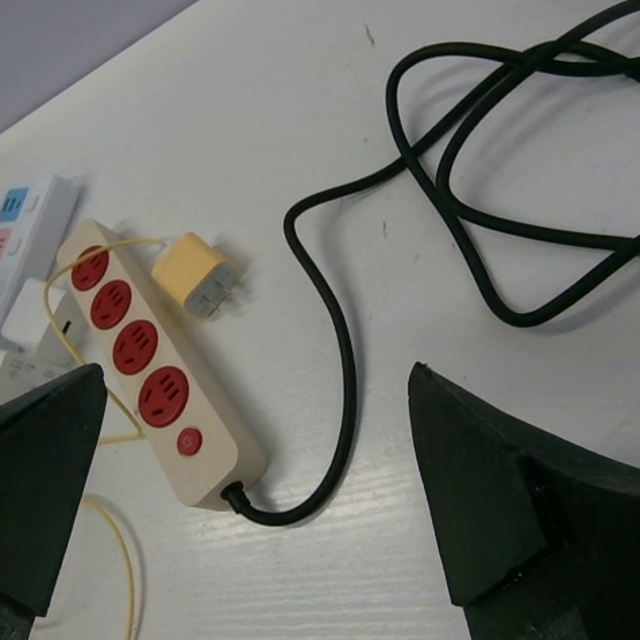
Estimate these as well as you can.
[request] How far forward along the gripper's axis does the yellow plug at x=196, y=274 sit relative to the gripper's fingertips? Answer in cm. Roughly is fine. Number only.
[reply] 15
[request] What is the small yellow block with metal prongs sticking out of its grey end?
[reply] It is a plug-in charger, or power adapter.
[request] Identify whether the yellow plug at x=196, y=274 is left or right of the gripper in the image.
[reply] left
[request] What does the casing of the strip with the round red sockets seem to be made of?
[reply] It seems to be made of hard plastic.
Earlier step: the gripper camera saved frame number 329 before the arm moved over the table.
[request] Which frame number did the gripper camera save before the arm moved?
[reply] Frame 329
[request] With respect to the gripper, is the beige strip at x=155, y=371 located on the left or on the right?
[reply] left
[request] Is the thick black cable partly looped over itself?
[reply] Yes, it crosses over itself in loose loops.
